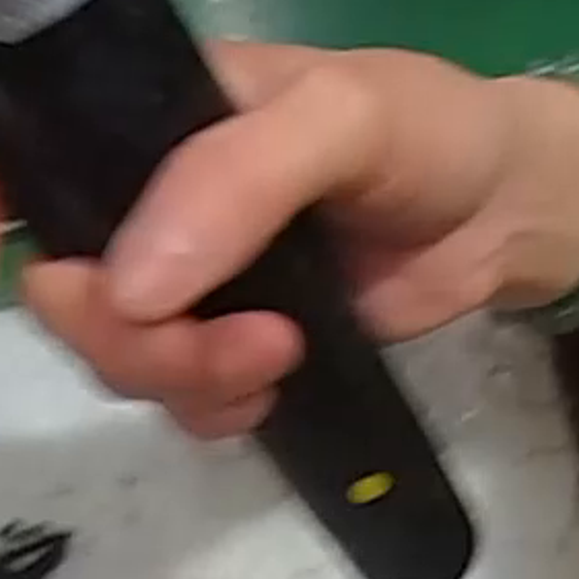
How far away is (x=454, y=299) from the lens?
0.259 meters

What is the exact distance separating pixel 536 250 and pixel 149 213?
0.109 m

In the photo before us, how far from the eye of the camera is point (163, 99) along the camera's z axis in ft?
0.660

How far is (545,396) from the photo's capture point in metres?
0.395

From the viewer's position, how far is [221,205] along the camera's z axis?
7.65 inches

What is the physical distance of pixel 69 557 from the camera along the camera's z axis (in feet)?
1.221

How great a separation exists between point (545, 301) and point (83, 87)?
0.146 meters

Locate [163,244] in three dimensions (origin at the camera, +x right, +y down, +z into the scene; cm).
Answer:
(-2.0, -0.7, 19.3)

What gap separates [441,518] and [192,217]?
11.0 cm

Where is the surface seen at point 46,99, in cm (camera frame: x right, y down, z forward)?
(-4.0, -3.1, 19.5)

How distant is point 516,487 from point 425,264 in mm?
144

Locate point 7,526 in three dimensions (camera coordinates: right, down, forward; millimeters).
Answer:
(-88, 74, 379)

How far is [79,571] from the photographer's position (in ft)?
1.214

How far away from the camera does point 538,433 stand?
388mm

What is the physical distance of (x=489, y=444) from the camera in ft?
1.249

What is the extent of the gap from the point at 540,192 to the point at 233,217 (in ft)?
0.307

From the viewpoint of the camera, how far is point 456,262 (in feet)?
0.833
